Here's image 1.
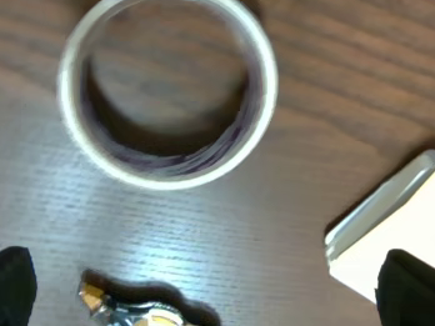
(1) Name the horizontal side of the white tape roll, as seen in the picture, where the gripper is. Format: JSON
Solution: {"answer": "right"}
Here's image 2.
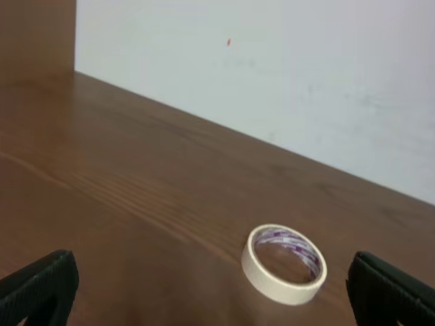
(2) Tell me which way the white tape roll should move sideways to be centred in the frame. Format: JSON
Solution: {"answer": "left"}
